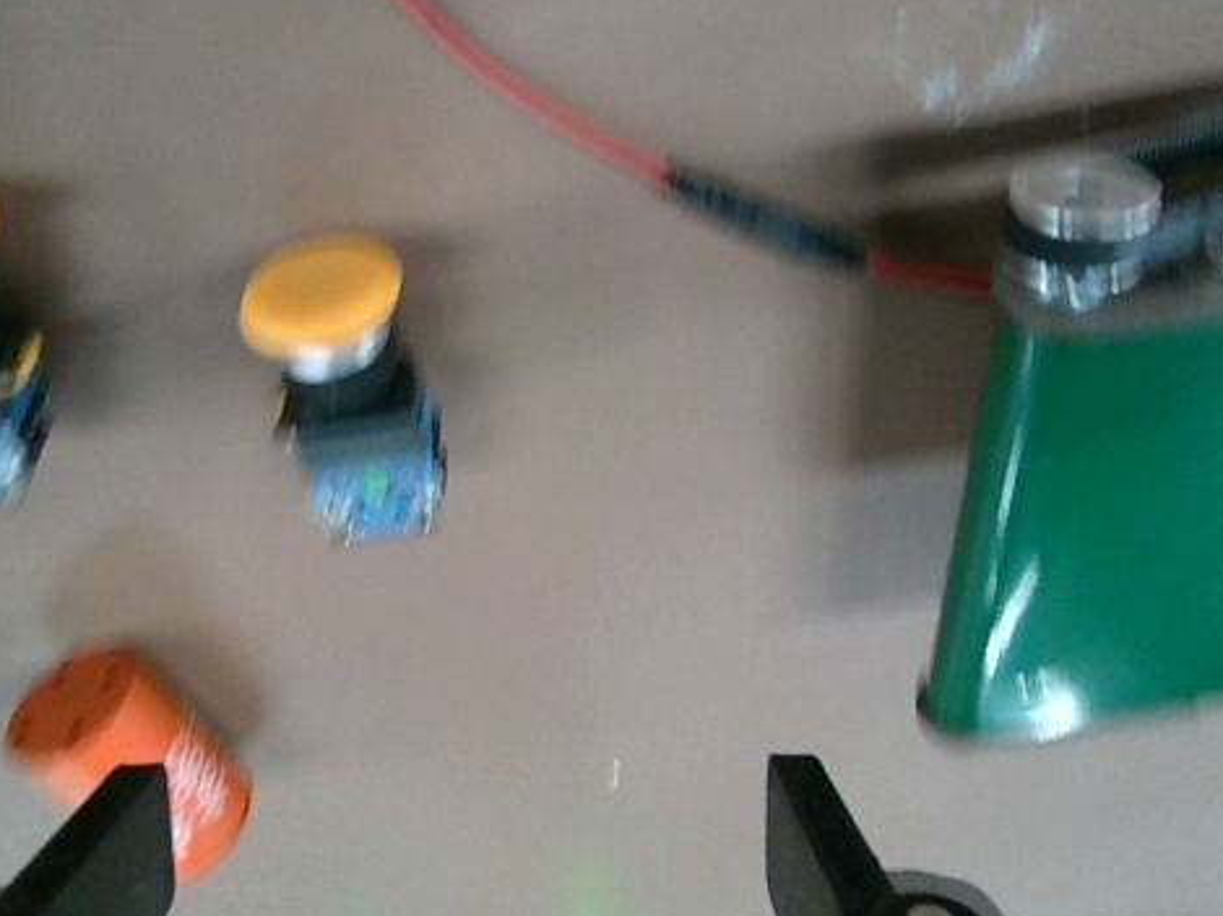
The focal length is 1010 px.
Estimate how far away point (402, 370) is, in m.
0.270
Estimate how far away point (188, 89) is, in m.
0.231
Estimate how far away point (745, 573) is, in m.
0.350
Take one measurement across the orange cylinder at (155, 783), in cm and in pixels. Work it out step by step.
Real size ~ 8.8 cm
Edges: (48, 676), (224, 853)
Size in the image = sqrt((224 - 48)**2 + (853 - 676)**2) = 250 px
